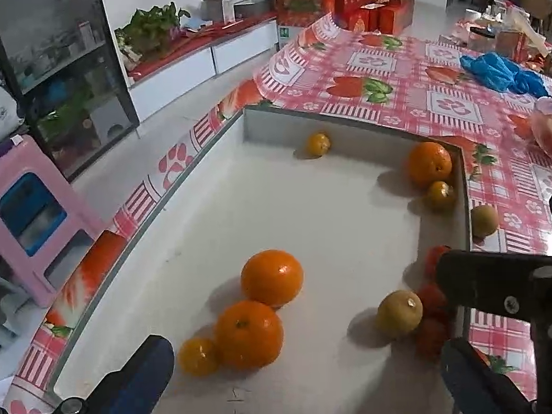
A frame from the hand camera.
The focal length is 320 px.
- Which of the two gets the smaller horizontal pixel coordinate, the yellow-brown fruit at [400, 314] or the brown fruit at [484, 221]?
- the yellow-brown fruit
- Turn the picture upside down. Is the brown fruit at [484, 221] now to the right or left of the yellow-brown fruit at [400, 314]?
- left
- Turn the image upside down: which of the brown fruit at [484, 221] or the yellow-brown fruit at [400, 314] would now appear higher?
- the yellow-brown fruit
